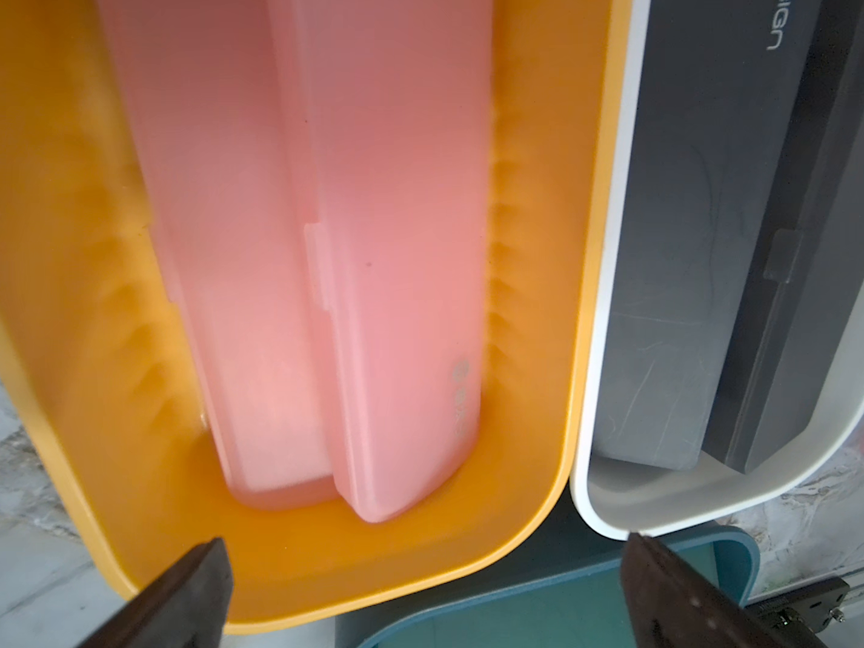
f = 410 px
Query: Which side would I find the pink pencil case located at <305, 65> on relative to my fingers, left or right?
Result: Left.
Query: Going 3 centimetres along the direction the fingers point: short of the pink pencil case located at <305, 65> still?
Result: Yes.
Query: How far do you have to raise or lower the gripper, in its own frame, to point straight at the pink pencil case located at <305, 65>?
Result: Up 9.8 centimetres.
